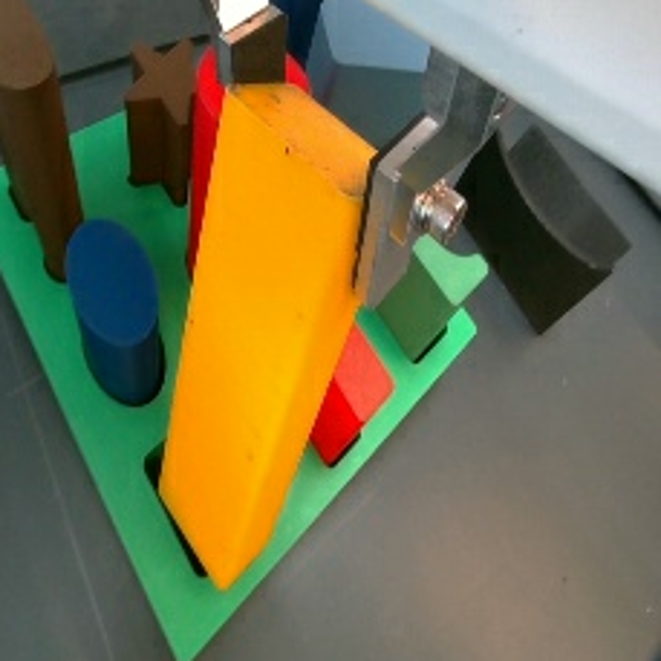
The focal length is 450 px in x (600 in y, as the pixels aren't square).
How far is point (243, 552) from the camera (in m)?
0.19
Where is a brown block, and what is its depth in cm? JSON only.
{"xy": [160, 102], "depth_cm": 26.1}
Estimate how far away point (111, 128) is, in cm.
30.7
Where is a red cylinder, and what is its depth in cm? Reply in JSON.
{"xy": [206, 82], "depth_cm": 19.5}
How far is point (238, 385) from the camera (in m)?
0.15
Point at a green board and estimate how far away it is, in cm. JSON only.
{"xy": [116, 440], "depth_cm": 23.5}
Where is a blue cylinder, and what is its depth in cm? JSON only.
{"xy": [114, 287], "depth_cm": 20.4}
